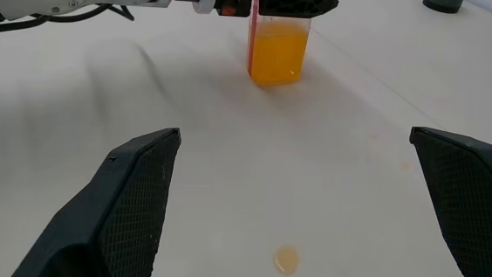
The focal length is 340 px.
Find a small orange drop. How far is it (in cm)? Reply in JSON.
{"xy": [286, 258], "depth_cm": 21.7}
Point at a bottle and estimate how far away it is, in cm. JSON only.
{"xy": [279, 52], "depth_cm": 34.5}
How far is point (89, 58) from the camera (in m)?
0.36
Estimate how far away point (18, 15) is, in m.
0.23
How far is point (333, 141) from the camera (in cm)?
31.3
